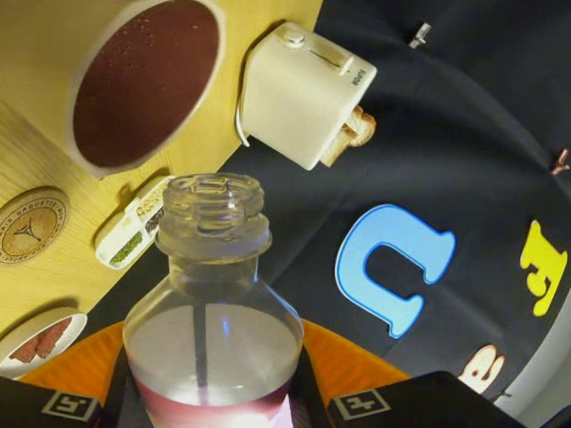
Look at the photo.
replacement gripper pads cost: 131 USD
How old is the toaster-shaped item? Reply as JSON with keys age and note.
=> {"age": null, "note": "can't tell the age from a photo"}
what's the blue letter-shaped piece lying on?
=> The blue letter-shaped piece is lying on the black surface.
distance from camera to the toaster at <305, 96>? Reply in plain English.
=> In this image, the depth of the toaster at <305, 96> is roughly 38.2 cm.
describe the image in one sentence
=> A wrist or gripper camera view shows a clear bottle with pink liquid between orange-and-black gripper fingers, above a black surface with colored letter shapes and a wood-look surface with a toy toaster and food-themed pieces.
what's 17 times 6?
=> 17 times 6 is 102.
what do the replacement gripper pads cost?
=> 131 USD
